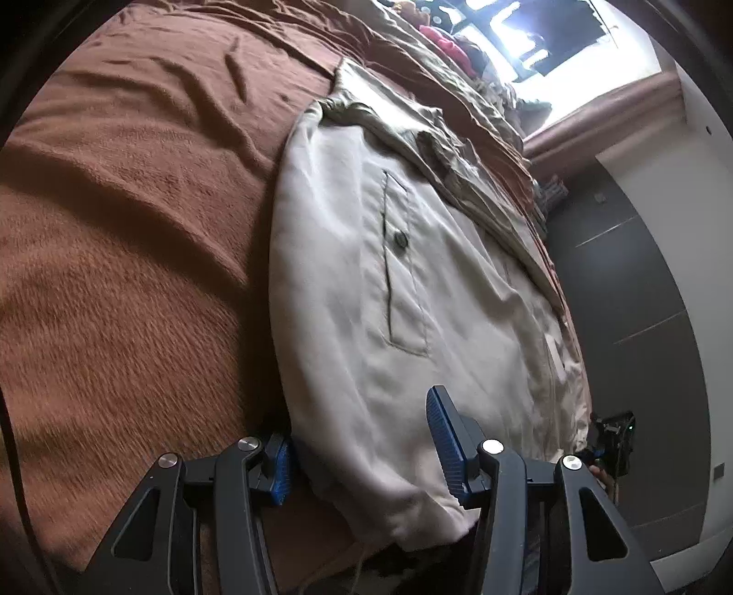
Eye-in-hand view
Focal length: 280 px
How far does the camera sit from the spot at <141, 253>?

80 mm

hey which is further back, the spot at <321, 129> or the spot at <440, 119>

the spot at <440, 119>

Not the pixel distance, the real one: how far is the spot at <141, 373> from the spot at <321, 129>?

214 mm

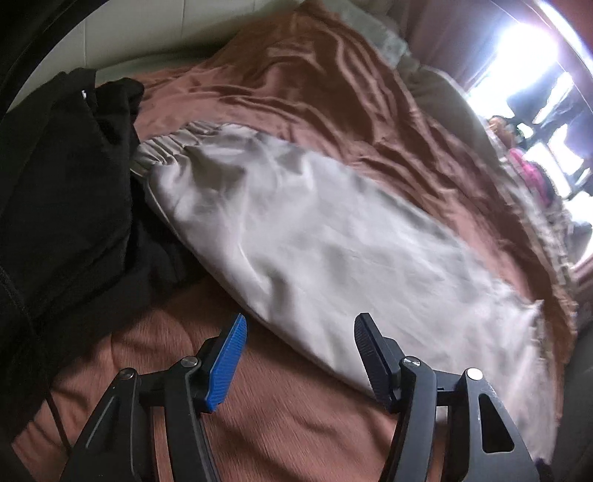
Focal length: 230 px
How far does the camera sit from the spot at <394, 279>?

202 mm

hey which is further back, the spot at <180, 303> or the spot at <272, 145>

the spot at <272, 145>

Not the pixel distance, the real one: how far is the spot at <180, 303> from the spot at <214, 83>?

354 mm

